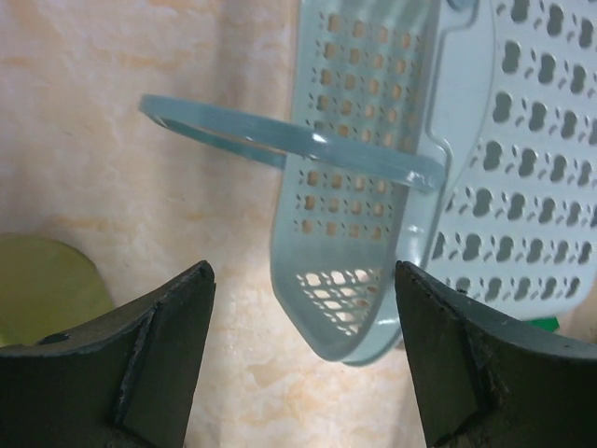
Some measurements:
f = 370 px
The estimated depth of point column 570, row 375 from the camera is 50 millimeters.
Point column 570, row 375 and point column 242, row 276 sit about 306 millimeters from each other.
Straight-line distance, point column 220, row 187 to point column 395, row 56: 199 millimeters.
